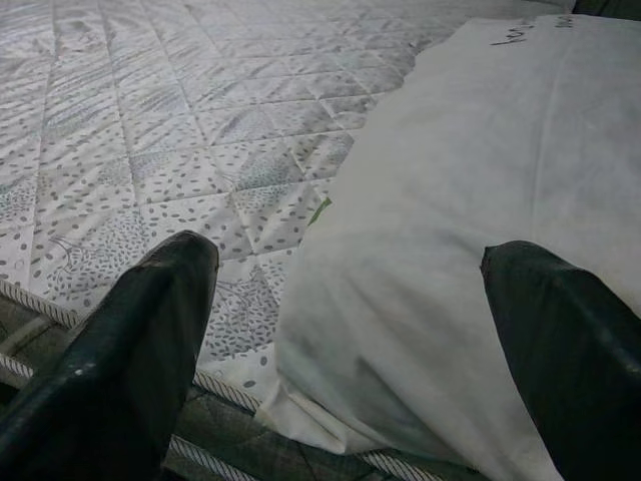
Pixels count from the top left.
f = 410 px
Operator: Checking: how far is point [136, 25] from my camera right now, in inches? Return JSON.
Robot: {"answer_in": 33.5}
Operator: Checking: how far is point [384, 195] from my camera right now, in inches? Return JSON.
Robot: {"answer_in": 10.9}
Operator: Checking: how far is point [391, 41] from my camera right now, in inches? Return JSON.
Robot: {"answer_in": 34.3}
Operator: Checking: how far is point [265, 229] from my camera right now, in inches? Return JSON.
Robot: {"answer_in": 16.8}
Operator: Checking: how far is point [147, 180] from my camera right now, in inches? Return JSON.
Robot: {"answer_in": 18.5}
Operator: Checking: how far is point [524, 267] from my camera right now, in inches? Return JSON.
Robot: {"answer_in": 3.3}
